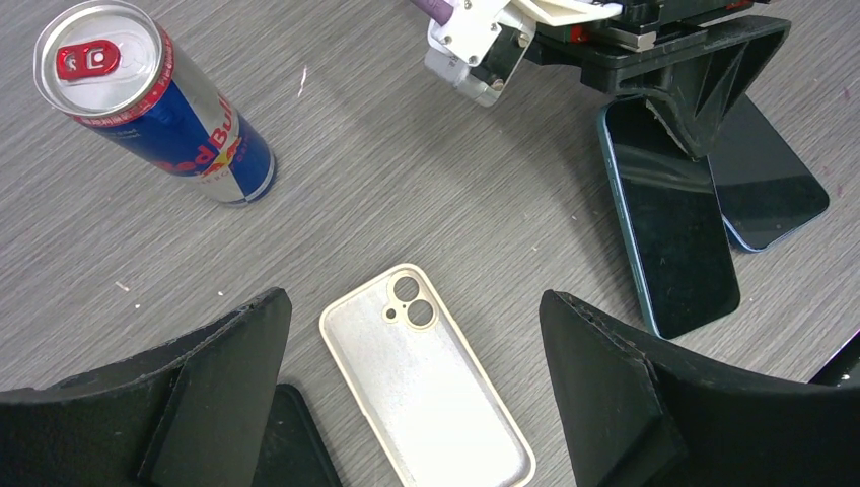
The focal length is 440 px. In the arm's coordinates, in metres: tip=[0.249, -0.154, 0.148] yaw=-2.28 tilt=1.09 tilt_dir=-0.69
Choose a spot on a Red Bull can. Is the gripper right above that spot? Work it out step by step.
Red Bull can: at (118, 76)
Spot straight below the gripper: (430, 319)
Offset right in the image: about -0.121 m
Offset up in the image: about 0.089 m
Image right, in the arm's axes = (cos(yaw), sin(yaw)) = (cos(-2.28), sin(-2.28)) = (-0.651, -0.759)
Image up, in the arm's axes = (-sin(yaw), cos(yaw)) = (0.759, -0.651)
Move = offset right * image right + offset up * image up = -0.121 * (-0.651, -0.759) + 0.089 * (0.759, -0.651) = (0.146, 0.034) m
Goal = tip + move = (0.249, -0.154) + (0.146, 0.034) = (0.395, -0.120) m
Length of the move = sqrt(0.146^2 + 0.034^2) = 0.150 m
Lined up (within 0.02 m)? 0.150 >= 0.02, so no
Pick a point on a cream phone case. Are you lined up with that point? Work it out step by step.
Cream phone case: at (449, 435)
Spot straight below the gripper: (430, 319)
Offset right in the image: about 0.012 m
Offset up in the image: about -0.070 m
Image right, in the arm's axes = (cos(yaw), sin(yaw)) = (cos(-2.28), sin(-2.28)) = (-0.651, -0.759)
Image up, in the arm's axes = (-sin(yaw), cos(yaw)) = (0.759, -0.651)
Move = offset right * image right + offset up * image up = 0.012 * (-0.651, -0.759) + (-0.070) * (0.759, -0.651) = (-0.061, 0.036) m
Goal = tip + move = (0.249, -0.154) + (-0.061, 0.036) = (0.188, -0.118) m
Length of the move = sqrt((-0.061)^2 + 0.036^2) = 0.071 m
Lined up (within 0.02 m)? 0.071 >= 0.02, so no
